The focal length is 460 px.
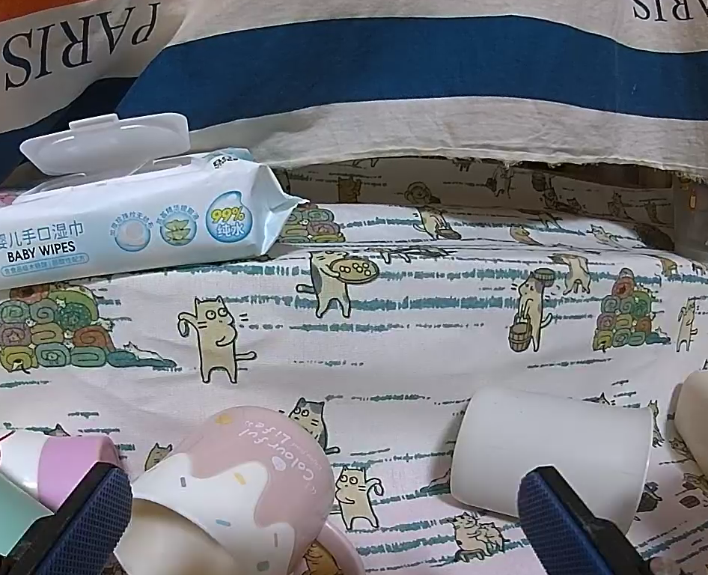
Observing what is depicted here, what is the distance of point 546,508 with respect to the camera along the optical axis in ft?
0.299

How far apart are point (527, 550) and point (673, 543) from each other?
0.105 meters

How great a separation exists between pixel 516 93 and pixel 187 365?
287mm

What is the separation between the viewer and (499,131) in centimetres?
30.7

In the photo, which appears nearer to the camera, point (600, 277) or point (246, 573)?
point (246, 573)

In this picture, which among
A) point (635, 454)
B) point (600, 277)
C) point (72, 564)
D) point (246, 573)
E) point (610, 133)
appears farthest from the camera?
point (610, 133)

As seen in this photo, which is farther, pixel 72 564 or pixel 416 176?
pixel 416 176

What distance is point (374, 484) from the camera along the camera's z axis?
0.284 m

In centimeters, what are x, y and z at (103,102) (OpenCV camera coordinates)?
(-17.6, -13.8, 27.7)

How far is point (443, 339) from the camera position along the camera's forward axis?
278mm

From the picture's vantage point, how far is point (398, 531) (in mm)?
244

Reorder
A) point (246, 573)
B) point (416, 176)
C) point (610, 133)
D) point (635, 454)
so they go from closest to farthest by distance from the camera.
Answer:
point (246, 573), point (635, 454), point (610, 133), point (416, 176)

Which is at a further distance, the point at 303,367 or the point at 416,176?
the point at 416,176

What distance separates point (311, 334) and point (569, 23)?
306mm

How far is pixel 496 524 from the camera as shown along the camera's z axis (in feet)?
0.810

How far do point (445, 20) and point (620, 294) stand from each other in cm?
23.8

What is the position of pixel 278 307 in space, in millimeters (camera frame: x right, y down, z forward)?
(-41, 11, 249)

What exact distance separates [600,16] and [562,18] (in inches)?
1.93

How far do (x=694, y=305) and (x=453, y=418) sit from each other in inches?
10.45

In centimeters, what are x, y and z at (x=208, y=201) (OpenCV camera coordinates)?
(-7.3, -4.4, 22.2)

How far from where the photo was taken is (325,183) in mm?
398

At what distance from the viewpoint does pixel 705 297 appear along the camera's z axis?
34.5 cm

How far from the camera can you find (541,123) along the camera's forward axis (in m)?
0.306
